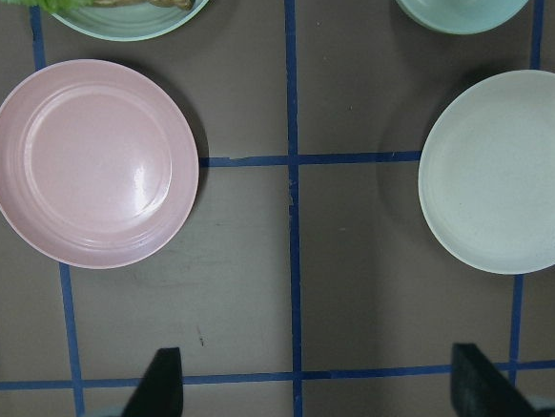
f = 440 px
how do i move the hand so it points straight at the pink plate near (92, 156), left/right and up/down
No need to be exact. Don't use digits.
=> twenty centimetres to the left, seven centimetres up
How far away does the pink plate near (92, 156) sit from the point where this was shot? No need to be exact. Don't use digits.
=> forty-four centimetres
